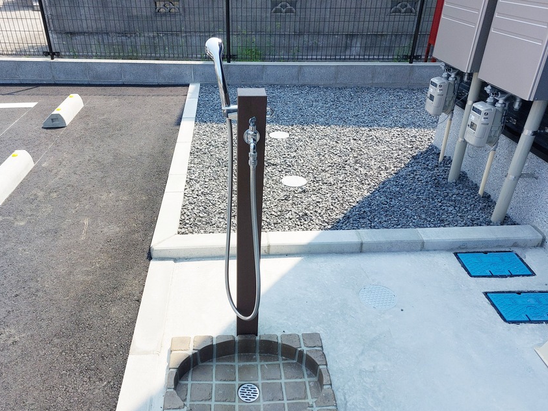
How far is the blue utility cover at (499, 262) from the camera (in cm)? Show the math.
Endpoints: (454, 253), (534, 274)
Real size ≈ 40.7 cm
Size in the image = √((534 − 454)² + (274 − 253)²) = 83 px
Focal length ≈ 430 px
Distance from the camera = focal length × real size ÷ size in the image = 430 × 40.7 ÷ 83 = 210.9 cm
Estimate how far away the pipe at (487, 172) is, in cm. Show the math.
Endpoints: (493, 147), (479, 196)
Real size ≈ 29.7 cm
Size in the image = √((493 − 479)² + (196 − 147)²) = 51 px
Distance from the camera = focal length × real size ÷ size in the image = 430 × 29.7 ÷ 51 = 250.4 cm
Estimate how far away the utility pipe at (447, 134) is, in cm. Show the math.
Endpoints: (451, 111), (440, 162)
Real size ≈ 36.5 cm
Size in the image = √((451 − 440)² + (162 − 111)²) = 52 px
Distance from the camera = focal length × real size ÷ size in the image = 430 × 36.5 ÷ 52 = 301.8 cm
